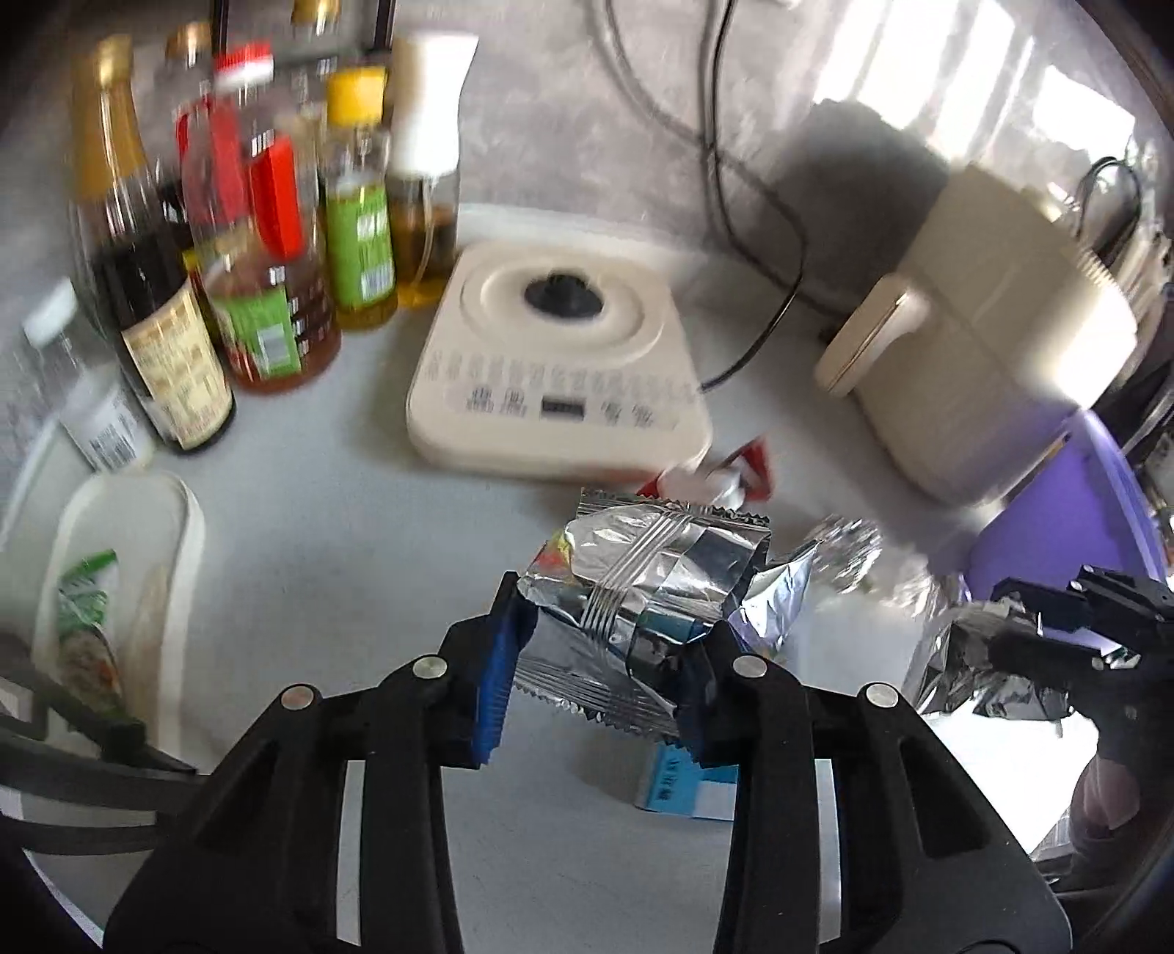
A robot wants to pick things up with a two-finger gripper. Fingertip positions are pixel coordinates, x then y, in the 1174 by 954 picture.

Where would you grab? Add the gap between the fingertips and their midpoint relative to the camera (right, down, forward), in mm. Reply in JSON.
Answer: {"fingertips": [[518, 294], [610, 296]], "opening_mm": 68, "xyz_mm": [-14, -125, 302]}

